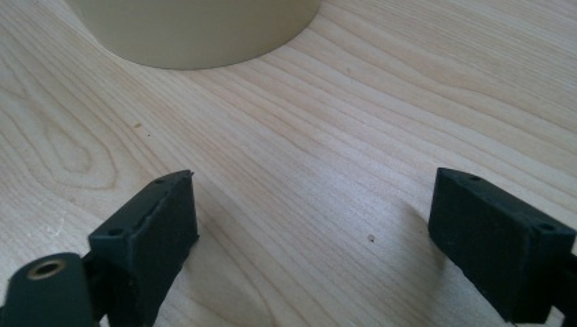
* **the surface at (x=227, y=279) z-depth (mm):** 94
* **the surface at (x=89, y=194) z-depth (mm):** 108
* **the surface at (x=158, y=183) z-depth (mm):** 76
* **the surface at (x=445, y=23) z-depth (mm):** 154
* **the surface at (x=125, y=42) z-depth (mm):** 129
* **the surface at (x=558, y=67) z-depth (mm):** 139
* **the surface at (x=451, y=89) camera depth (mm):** 132
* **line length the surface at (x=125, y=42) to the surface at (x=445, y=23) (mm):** 157
